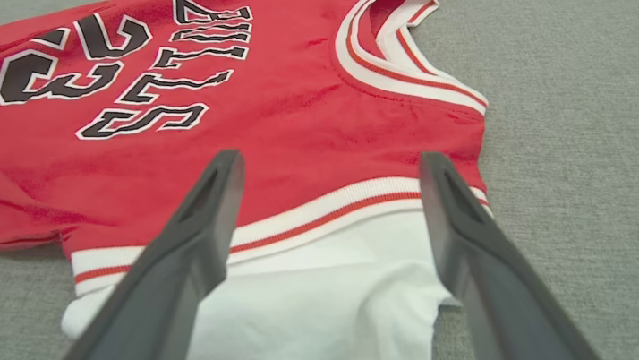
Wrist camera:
Can you tell me which is farther away, the white sleeve located at (315, 335) or the point at (91, 90)?
Answer: the point at (91, 90)
Can you tell me which is farther away, the point at (121, 132) or the point at (120, 34)?
Answer: the point at (120, 34)
Can you tell me which is farther away, the point at (566, 290) or the point at (245, 117)?
Answer: the point at (245, 117)
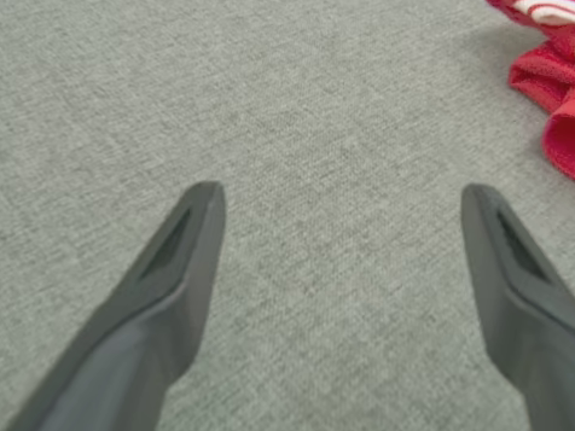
Can you tell me which is farther away, the point at (64, 155) or the point at (151, 277)?
Answer: the point at (64, 155)
Can you tell me which is farther away, the point at (143, 309) or the point at (295, 261)?
Answer: the point at (295, 261)
Can you tell me which is farther away, the point at (427, 147) or the point at (11, 371)?
Answer: the point at (427, 147)
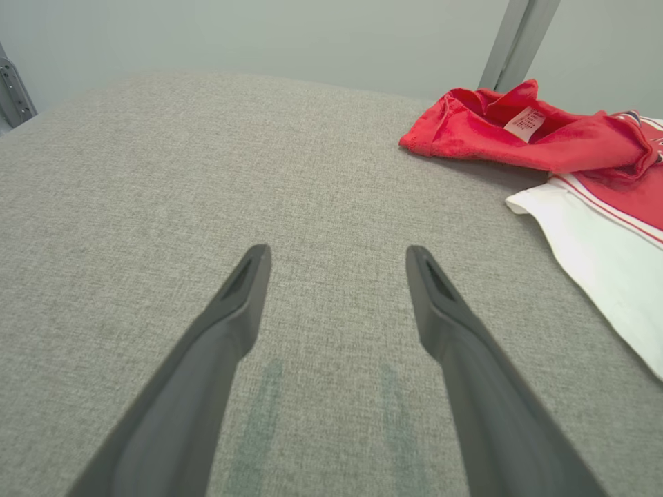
Can you tell me which is farther away, the point at (427, 51) or the point at (312, 125)?
Answer: the point at (427, 51)
Can you tell me which is farther away, the point at (273, 226) or the pale wall located at (231, 34)?
Answer: the pale wall located at (231, 34)
Can you tell me which is farther away, the point at (255, 372) or the point at (640, 310)?
Answer: the point at (640, 310)
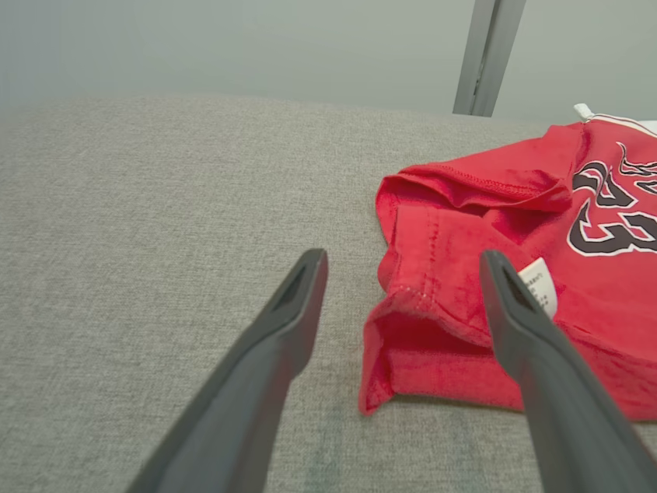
Can you tell me which is farther away, the point at (54, 396) or the point at (235, 446)?
Answer: the point at (54, 396)
Can you tell me which is farther away, the point at (80, 7) or the point at (103, 232)?
Answer: the point at (80, 7)
Can you tell me which is farther away, the point at (394, 32) or the point at (320, 414)?
Answer: the point at (394, 32)
